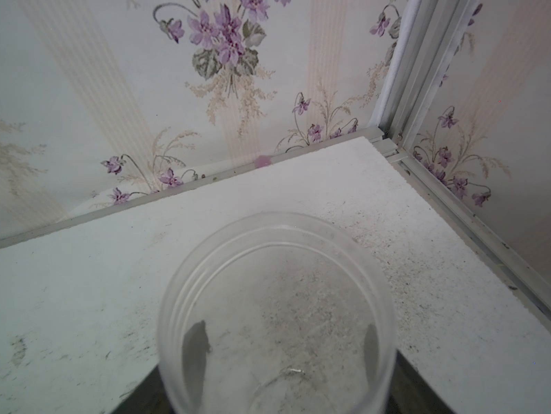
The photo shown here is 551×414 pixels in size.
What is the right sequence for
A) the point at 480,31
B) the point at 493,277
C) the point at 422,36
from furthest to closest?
the point at 422,36 > the point at 480,31 > the point at 493,277

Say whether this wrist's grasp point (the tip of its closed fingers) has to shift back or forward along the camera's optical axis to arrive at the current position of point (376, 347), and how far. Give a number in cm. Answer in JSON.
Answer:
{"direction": "back", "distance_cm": 1.9}

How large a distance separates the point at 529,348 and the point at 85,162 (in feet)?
1.34

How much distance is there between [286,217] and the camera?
9.10 inches

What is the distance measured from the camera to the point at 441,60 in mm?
262

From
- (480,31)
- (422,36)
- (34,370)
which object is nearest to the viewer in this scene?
(34,370)

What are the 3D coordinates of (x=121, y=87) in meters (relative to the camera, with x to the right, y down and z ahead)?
(-0.139, -0.101, 0.216)

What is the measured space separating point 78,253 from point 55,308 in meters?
0.05

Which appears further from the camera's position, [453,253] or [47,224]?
[47,224]

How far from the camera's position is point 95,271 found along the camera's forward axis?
20.6cm

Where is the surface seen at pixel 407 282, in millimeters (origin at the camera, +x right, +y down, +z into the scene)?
(110, 58, 188)

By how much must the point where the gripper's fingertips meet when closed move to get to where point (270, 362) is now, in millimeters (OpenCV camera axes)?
(-7, 48, 62)

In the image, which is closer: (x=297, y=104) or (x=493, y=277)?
(x=493, y=277)

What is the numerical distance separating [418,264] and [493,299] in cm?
5.7

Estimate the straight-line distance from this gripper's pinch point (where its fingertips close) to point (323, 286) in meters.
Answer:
0.10

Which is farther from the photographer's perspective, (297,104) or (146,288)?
(297,104)

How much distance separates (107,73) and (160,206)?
11.8 centimetres

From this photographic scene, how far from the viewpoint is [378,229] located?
0.22 m

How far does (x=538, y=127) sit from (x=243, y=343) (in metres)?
0.31

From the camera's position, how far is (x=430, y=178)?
303mm

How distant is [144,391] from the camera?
6.6 centimetres

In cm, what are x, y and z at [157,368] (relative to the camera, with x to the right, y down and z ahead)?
(-3.7, 4.8, 7.5)

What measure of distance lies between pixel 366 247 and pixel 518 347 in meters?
0.12

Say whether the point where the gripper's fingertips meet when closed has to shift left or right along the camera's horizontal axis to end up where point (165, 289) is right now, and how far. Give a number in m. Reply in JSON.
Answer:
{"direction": "left", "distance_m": 0.094}

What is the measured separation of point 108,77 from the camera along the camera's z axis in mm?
208

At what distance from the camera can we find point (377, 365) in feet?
0.24

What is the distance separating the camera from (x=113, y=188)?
0.894ft
